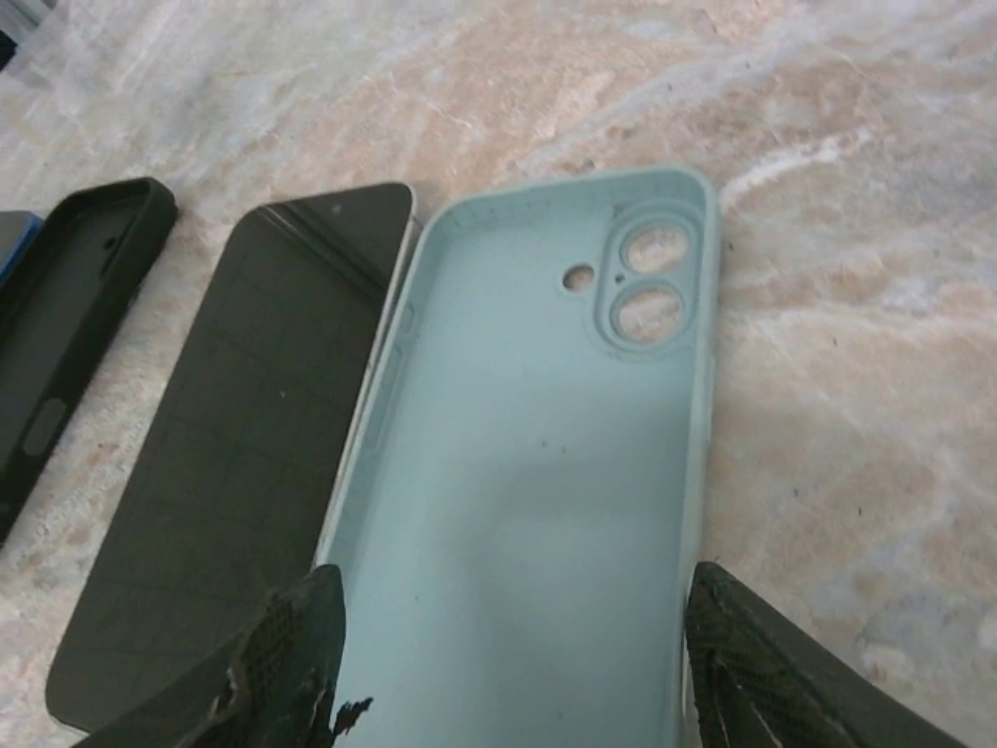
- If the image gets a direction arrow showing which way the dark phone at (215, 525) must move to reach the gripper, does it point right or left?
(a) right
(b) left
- a
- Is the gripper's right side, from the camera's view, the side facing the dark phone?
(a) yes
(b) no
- b
